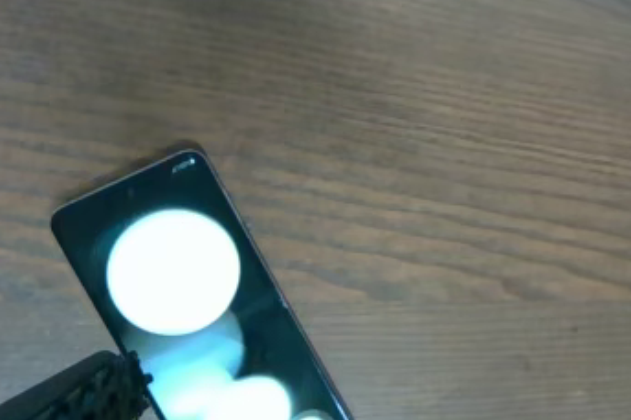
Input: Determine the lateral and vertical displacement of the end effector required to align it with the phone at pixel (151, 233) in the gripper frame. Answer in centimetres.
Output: left 11.2; down 6.6
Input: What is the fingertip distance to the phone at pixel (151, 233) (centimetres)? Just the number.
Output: 20.2
